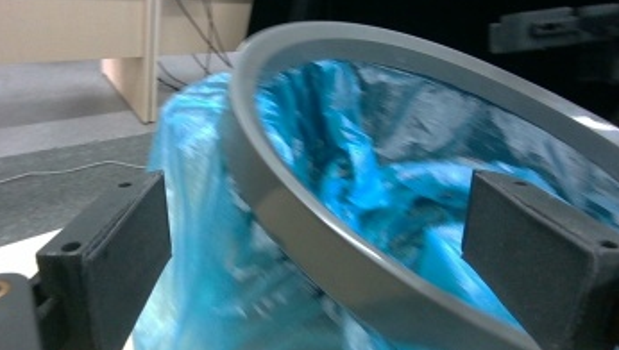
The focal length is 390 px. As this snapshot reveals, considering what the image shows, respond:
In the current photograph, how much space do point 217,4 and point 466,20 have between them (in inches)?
39.16

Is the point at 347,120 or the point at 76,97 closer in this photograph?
the point at 347,120

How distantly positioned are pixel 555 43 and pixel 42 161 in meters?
1.581

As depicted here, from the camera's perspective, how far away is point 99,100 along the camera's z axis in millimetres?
1776

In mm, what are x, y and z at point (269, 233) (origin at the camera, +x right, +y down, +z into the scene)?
(-13, 19, 125)

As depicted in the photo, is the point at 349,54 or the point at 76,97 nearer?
the point at 349,54

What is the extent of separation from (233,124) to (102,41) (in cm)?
156.5

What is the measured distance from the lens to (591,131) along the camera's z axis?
0.265 meters

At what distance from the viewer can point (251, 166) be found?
130mm

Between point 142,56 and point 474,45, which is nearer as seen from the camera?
point 474,45

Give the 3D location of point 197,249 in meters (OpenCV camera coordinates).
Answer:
(-0.045, 0.030, 0.154)

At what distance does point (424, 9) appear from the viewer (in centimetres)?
121.7

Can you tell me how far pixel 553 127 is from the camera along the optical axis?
0.915 ft

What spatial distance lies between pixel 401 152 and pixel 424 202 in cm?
4.7

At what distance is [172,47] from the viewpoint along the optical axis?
160.7 cm

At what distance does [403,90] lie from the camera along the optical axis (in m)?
0.295

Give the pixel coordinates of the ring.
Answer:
[328, 250]

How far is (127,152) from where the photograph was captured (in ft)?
5.021
